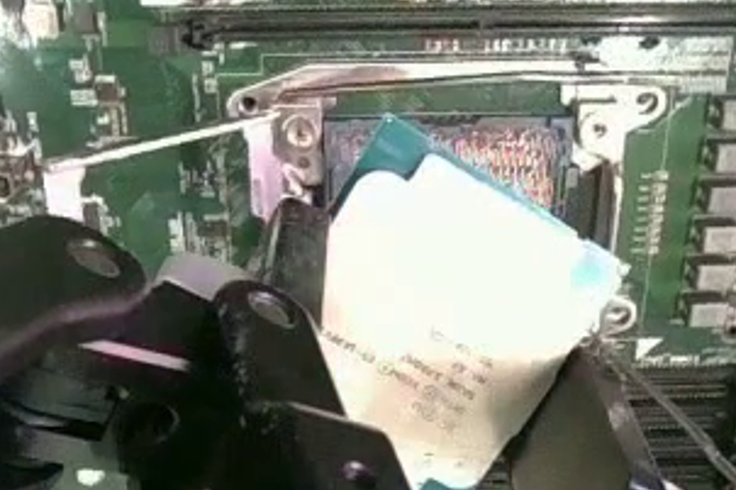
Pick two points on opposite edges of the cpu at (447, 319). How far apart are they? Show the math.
Real span ~ 4.3 cm
Edges: (329, 227), (544, 395)
Apparent span = sqrt((544 - 329)**2 + (395 - 227)**2) = 273 px
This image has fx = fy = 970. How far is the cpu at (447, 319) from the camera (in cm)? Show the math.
Distance = focal length * real span / apparent span = 970 * 4.3 / 273 = 15.3 cm
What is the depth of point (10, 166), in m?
0.228
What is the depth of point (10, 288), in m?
0.094
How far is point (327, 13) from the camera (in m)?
0.216
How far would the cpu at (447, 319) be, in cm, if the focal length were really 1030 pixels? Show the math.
Distance = focal length * real span / apparent span = 1030 * 4.3 / 273 = 16.2 cm
